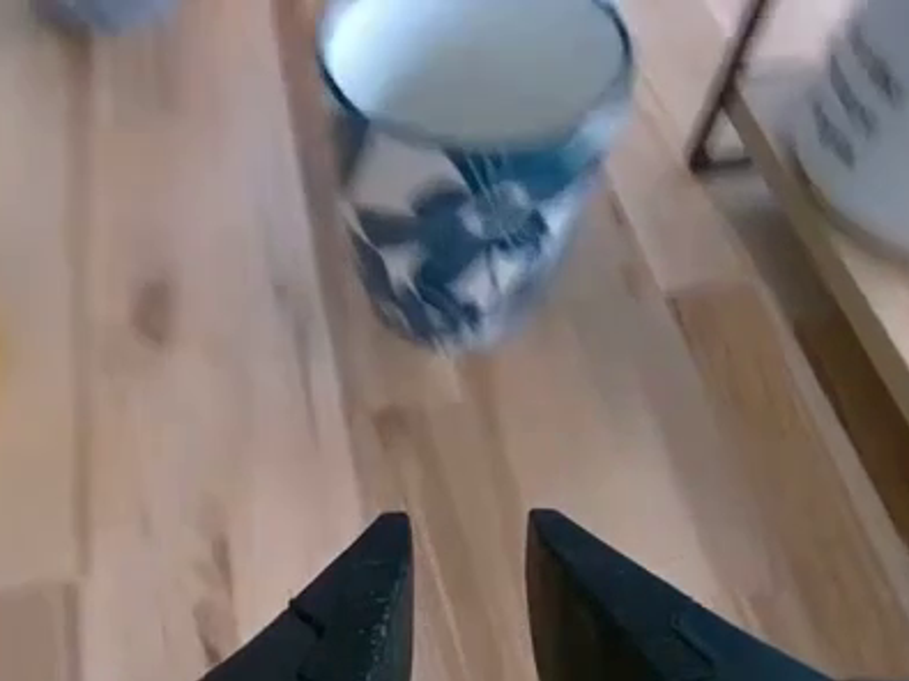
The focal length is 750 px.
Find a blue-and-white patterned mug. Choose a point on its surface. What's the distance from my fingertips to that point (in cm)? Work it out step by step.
Where the fingertips would meet: at (475, 542), depth ≈ 10.9 cm
Blue-and-white patterned mug: at (477, 83), depth ≈ 24.1 cm
Ahead = object depth - fingertip depth = 24.1 - 10.9 = 13.2 cm
Right of the fingertips ≈ 1.4 cm
Down from the fingertips ≈ -12.6 cm
Distance = √(ahead² + right² + down²) = √(13.2² + 1.4² + (-12.6)²) = 18.3 cm
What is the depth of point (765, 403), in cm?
27.2
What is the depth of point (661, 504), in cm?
25.3
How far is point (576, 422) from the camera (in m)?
0.267
